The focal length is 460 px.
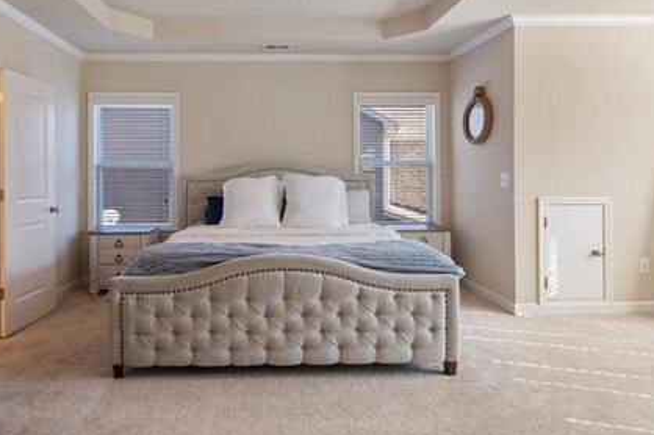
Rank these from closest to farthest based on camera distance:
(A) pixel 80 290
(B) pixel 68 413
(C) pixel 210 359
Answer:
1. (B) pixel 68 413
2. (C) pixel 210 359
3. (A) pixel 80 290

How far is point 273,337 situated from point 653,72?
398cm

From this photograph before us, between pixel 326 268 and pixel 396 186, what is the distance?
2777mm

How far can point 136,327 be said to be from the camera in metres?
2.73

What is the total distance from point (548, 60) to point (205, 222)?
3.58 meters

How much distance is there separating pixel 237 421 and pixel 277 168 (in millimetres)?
3014

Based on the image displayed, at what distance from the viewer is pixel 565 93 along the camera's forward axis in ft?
13.6

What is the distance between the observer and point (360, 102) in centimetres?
516

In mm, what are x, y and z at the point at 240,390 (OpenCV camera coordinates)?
(-519, 995, 2709)

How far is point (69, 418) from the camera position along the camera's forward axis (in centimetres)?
233

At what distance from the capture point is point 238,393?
8.77ft

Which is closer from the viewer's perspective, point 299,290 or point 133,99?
point 299,290

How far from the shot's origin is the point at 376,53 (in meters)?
5.07

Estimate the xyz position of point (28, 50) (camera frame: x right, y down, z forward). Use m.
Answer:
(-2.60, -1.45, 3.57)

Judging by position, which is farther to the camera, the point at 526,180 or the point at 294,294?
the point at 526,180

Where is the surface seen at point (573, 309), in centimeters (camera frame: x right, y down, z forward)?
(210, 77, 431)

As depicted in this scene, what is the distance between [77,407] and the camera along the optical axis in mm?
2431

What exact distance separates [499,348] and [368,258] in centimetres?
127

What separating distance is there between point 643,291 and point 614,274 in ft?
1.03

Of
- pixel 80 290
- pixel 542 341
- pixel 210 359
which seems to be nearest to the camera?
pixel 210 359

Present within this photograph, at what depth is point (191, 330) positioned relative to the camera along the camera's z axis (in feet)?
9.09

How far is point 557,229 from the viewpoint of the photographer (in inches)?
166

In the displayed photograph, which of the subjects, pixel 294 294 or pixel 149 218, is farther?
pixel 149 218
